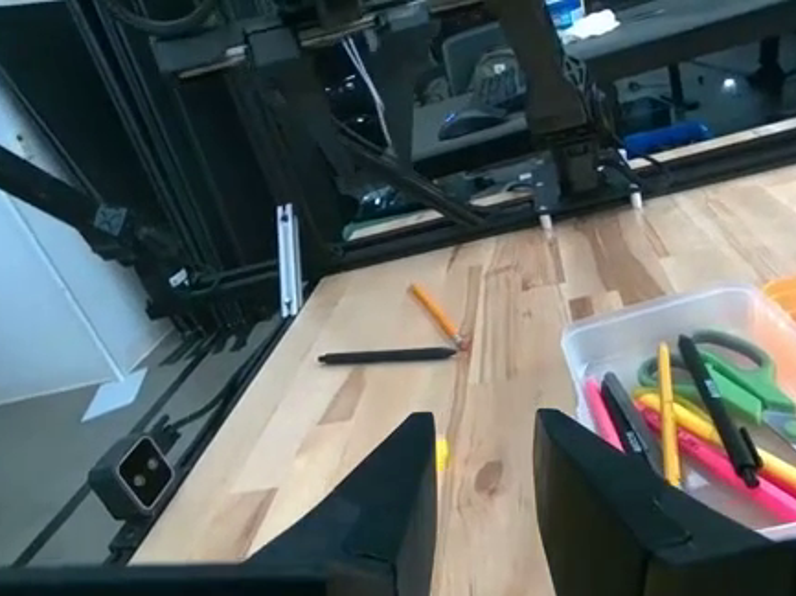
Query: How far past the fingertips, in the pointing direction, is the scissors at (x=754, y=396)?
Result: 212mm.
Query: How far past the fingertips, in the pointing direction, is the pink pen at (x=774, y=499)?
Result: 136mm.
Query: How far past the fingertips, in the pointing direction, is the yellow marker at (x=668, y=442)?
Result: 188mm.
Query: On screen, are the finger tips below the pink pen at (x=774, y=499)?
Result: No.
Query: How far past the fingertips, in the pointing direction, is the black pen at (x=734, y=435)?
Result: 176mm.
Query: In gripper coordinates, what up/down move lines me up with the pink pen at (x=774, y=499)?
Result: Shift 114mm down.
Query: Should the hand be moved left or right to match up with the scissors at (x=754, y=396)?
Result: Right, no doubt.
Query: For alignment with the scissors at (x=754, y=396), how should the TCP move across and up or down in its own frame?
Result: You'd move 178mm to the right and 99mm down.
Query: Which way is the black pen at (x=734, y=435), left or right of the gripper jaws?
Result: Hmm, right.
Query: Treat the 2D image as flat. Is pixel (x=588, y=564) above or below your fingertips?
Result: In the 2D image, pixel (x=588, y=564) is below the fingertips.
